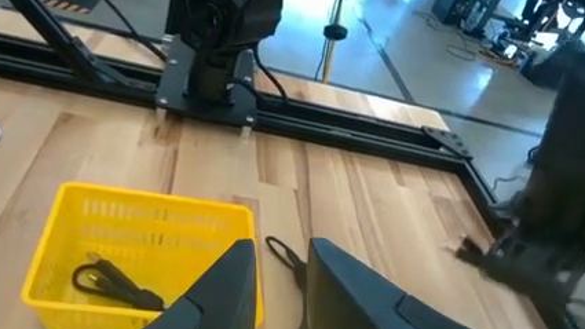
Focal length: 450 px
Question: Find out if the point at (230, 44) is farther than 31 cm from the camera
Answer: yep

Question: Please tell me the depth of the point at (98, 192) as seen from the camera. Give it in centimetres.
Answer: 33.6

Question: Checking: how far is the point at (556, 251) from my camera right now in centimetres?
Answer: 33.7

